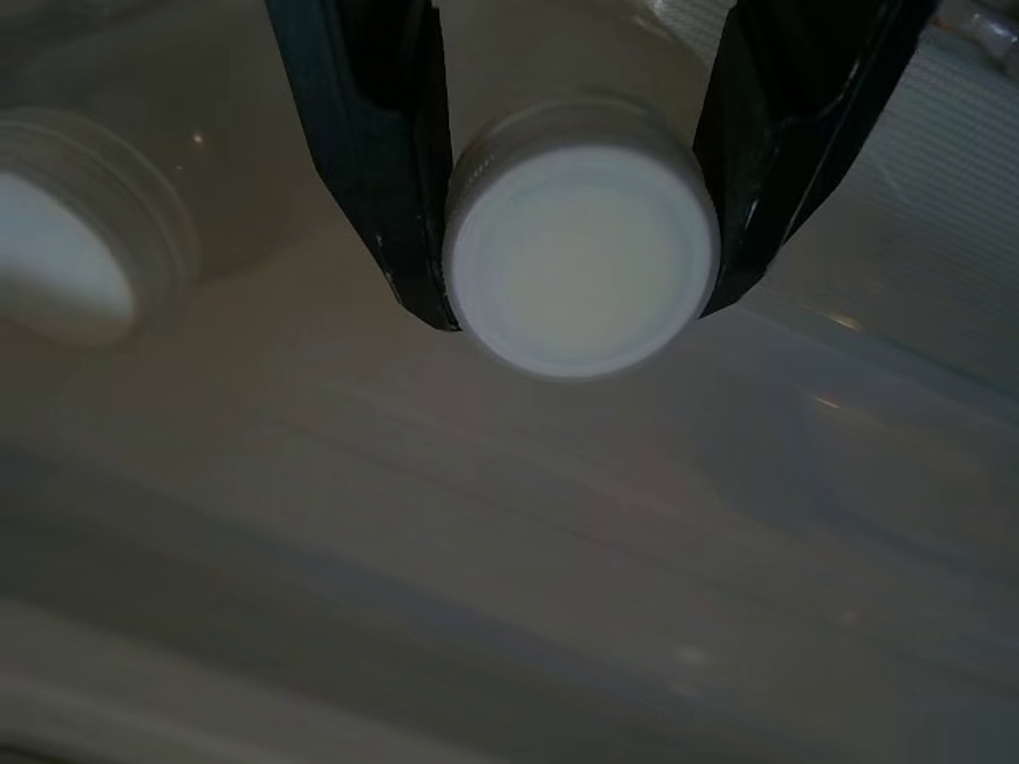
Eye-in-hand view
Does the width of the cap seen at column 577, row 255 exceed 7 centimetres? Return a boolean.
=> false
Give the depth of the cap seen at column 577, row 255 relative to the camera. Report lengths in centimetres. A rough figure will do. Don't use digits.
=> eight centimetres
